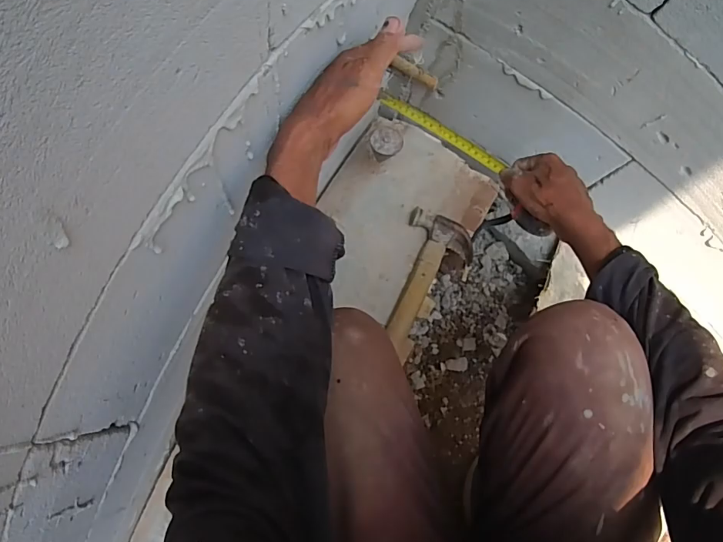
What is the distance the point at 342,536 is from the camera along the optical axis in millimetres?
310

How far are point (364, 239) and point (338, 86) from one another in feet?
1.337

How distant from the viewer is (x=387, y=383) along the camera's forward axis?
368 mm

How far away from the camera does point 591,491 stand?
0.311 m

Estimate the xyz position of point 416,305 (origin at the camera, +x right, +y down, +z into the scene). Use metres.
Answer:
(0.082, 0.051, 0.714)

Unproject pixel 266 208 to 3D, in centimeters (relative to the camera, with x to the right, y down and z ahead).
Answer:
(-6.7, -4.5, 33.0)

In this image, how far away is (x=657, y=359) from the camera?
33.5cm

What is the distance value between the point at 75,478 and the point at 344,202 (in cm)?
57.2

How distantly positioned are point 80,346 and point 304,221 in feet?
0.569

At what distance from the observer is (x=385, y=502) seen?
33.0cm

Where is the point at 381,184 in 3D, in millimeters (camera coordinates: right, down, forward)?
(32, -145, 785)

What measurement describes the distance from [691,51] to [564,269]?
0.421m

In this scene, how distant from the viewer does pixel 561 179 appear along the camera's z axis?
0.474 meters

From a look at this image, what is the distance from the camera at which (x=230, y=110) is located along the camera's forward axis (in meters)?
0.295

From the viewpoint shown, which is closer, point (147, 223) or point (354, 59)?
point (147, 223)

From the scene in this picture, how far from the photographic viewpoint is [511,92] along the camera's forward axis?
620 millimetres

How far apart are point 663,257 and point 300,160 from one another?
0.681 metres

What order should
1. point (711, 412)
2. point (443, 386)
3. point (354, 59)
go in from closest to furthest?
point (711, 412) → point (354, 59) → point (443, 386)

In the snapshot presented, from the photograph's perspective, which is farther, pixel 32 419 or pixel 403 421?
pixel 403 421

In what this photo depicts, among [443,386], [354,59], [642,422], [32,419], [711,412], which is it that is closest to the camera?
[32,419]

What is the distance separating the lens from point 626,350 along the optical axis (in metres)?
0.327

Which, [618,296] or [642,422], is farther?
[618,296]

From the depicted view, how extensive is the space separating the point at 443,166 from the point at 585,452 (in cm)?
58.2
